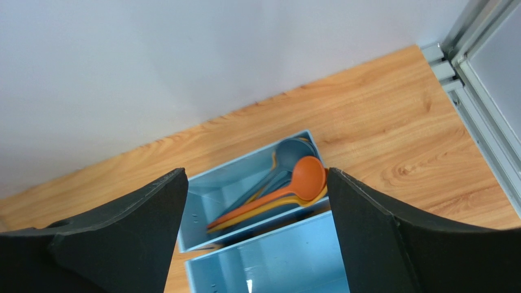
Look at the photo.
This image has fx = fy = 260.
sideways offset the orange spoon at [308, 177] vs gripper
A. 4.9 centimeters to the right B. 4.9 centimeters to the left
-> A
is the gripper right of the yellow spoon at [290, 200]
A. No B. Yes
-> A
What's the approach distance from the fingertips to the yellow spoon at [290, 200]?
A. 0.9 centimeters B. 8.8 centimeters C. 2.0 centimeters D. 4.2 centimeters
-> D
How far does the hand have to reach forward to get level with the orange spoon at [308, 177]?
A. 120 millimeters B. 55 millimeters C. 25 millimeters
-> B
